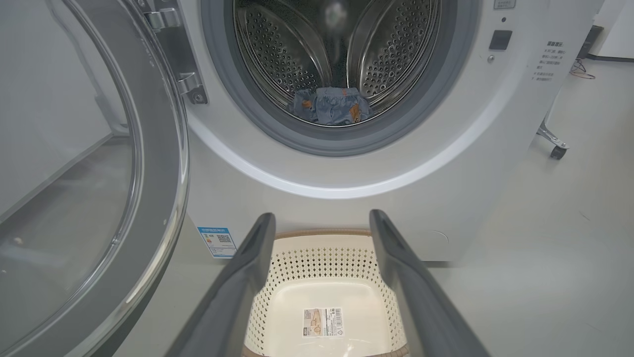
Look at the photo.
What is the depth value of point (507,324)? ~17.8 inches.
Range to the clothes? ~17.9 inches.
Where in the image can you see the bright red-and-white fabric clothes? I can't tell, because I don't see any bright red-and-white fabric clothes.
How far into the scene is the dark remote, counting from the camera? I can't tell, because I don't see any dark remote.
